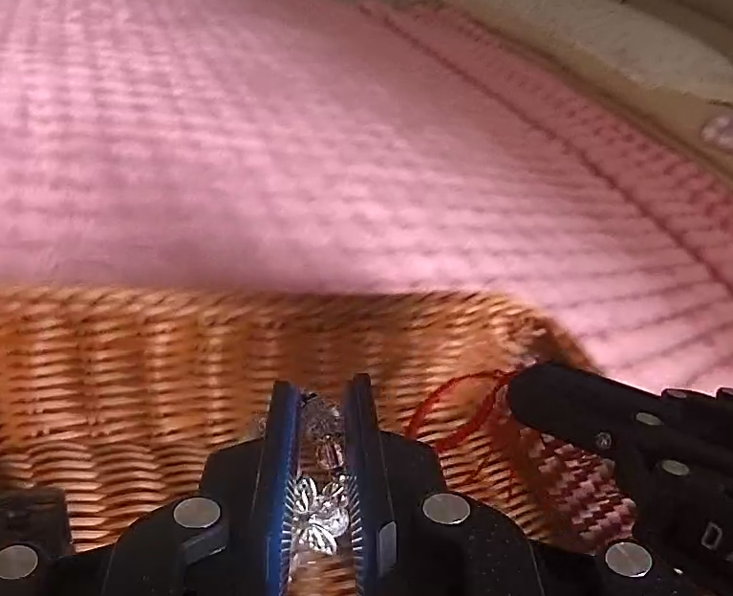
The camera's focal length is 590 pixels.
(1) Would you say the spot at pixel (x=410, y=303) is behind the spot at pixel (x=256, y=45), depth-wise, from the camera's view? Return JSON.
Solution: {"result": false}
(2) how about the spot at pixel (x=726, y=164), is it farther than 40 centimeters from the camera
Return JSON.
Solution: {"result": true}
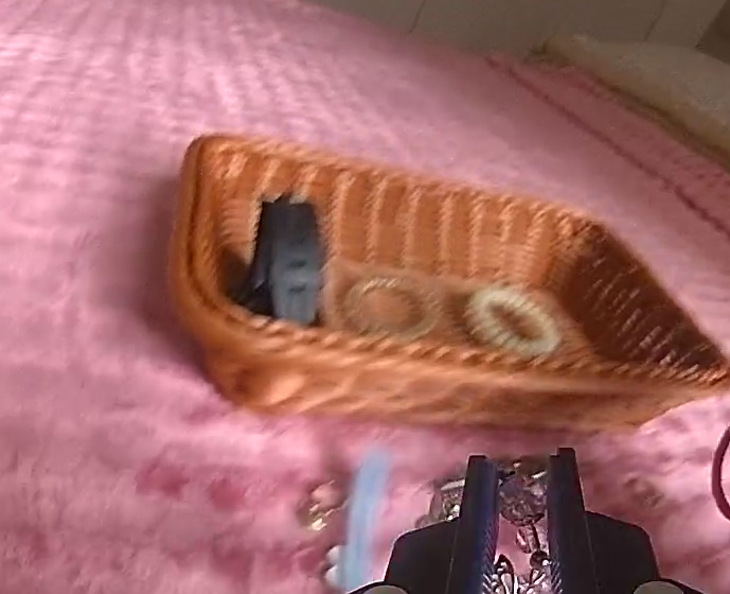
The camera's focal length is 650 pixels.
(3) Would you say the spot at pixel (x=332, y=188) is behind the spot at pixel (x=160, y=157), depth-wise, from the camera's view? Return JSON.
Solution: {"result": false}
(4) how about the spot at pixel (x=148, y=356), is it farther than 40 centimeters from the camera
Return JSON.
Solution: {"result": false}
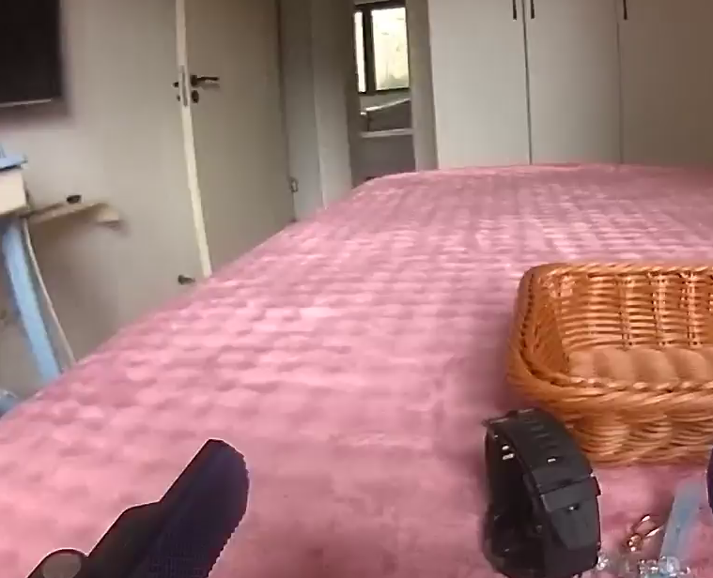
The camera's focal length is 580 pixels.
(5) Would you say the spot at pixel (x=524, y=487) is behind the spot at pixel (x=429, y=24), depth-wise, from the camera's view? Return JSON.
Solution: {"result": false}
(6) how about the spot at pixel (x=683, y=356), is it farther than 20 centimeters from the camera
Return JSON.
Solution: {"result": true}
